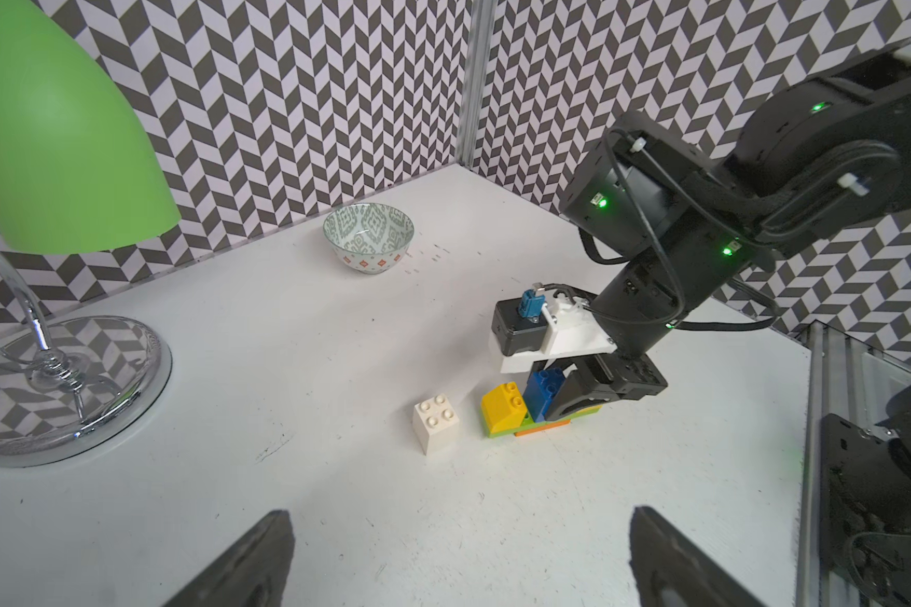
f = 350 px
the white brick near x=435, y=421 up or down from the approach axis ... Down.
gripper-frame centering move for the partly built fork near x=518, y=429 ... Right 7.7 centimetres, then down 15.7 centimetres.
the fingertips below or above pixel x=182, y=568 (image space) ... Above.
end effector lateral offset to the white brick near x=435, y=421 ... Left 0.3 centimetres.
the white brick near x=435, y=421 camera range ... 30.5 centimetres.
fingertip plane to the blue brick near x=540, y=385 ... 19.3 centimetres.
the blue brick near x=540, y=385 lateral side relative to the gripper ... Right.
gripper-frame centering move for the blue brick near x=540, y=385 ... Right 9.1 centimetres, then down 10.8 centimetres.
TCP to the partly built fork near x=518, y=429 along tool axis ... 19.2 centimetres.
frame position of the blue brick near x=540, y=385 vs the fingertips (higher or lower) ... Higher.
